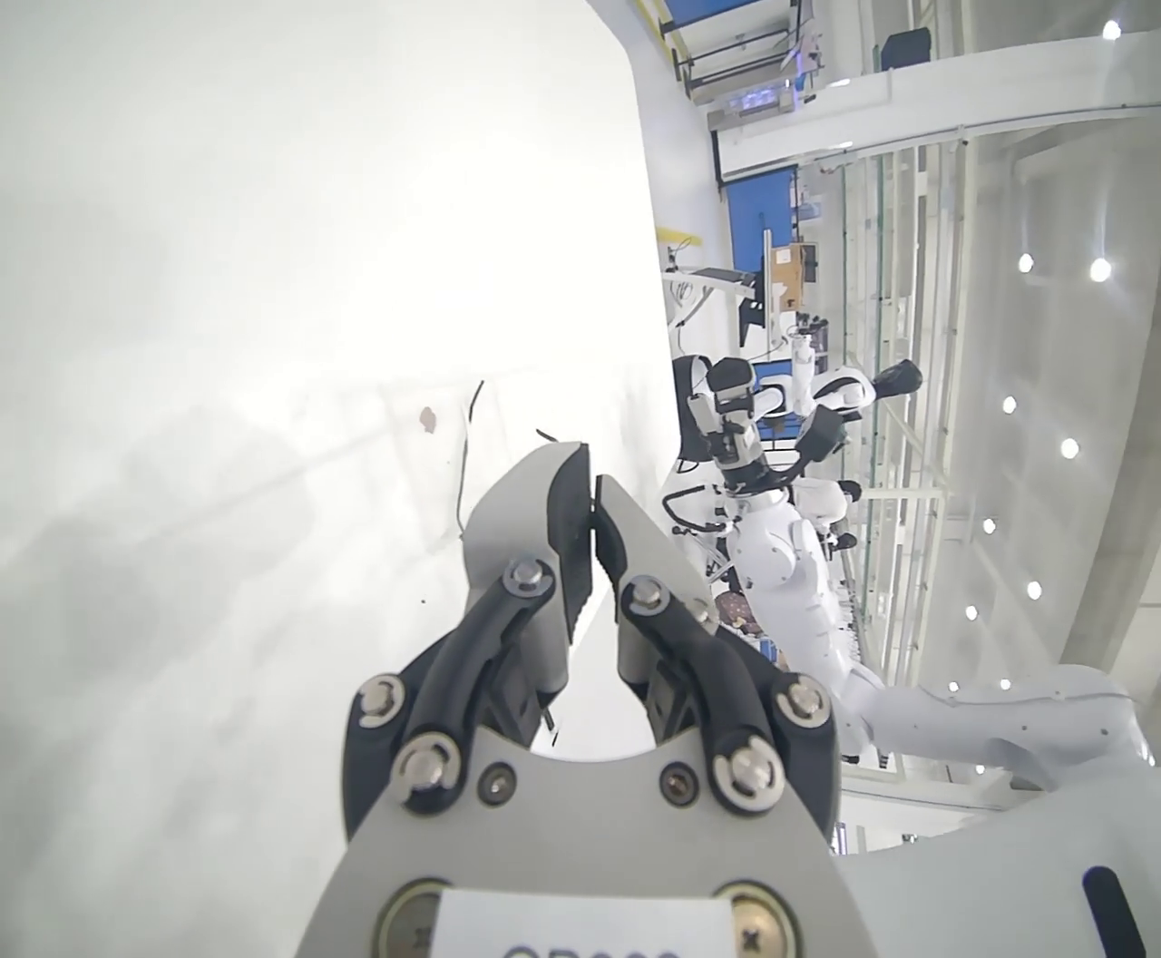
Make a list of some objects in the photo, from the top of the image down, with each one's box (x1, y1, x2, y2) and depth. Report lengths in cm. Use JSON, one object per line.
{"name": "blue panel", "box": [667, 0, 755, 27], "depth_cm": 304.8}
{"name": "blue panel", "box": [725, 170, 794, 272], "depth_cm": 479.5}
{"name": "cardboard box", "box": [769, 243, 806, 313], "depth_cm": 228.4}

